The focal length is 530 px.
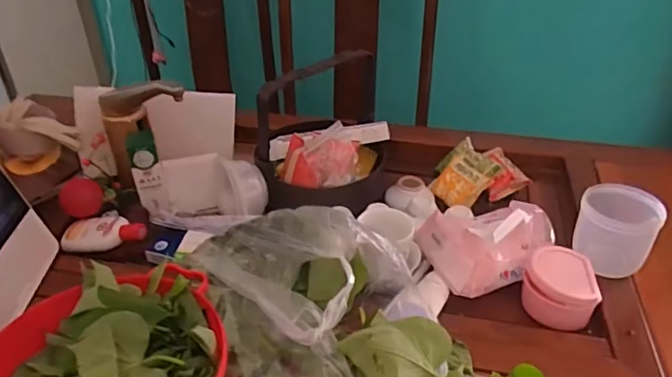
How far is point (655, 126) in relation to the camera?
56.17 inches

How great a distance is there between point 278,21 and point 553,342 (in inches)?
45.64

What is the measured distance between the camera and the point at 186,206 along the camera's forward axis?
821 millimetres

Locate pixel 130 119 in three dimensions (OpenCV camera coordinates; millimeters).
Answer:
(-320, -107, 819)

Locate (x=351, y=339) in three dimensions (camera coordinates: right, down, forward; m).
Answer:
(0.015, 0.145, 0.505)

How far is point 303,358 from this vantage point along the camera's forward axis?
1.639 ft

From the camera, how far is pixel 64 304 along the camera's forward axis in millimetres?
511

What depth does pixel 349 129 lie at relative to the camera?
2.807 ft

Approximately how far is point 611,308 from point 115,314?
53.0cm

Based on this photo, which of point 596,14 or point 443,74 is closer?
point 596,14

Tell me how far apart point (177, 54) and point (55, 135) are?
39.33 inches

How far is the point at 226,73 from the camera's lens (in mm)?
1644

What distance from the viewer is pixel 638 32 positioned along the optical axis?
139.1cm

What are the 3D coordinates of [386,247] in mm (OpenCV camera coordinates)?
(53, 61, 545)

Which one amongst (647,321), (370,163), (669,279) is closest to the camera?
(647,321)

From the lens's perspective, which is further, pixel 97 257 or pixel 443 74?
pixel 443 74

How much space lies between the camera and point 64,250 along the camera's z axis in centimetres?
75.3

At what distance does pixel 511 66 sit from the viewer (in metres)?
1.568

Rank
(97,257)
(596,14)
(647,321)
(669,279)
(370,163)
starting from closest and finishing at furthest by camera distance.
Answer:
(647,321) < (669,279) < (97,257) < (370,163) < (596,14)

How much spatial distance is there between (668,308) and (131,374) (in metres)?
0.592

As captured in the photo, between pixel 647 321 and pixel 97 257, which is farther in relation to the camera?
pixel 97 257

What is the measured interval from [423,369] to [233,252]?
234mm

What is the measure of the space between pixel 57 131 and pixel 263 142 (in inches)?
13.71
